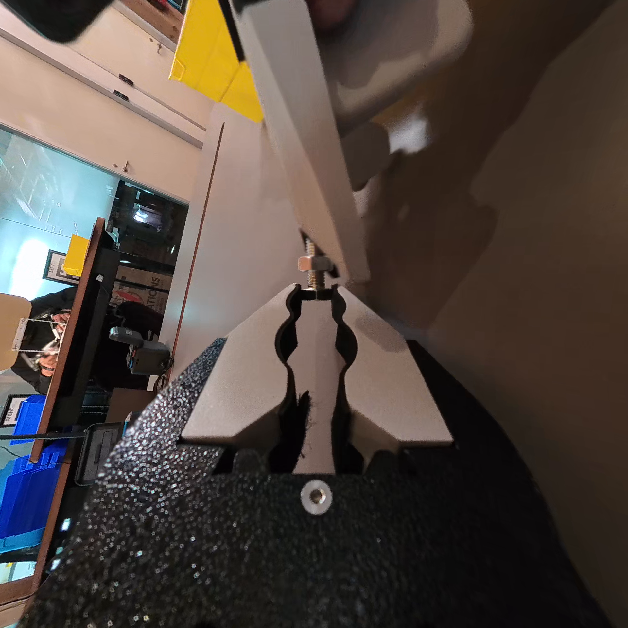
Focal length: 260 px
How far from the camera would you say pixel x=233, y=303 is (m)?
About 0.291 m
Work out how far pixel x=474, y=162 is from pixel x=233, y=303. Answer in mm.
About 244 mm
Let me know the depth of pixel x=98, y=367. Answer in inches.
About 56.6 in
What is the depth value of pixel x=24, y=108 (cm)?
About 280.1 cm
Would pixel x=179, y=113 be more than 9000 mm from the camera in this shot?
No
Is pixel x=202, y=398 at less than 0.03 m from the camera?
No
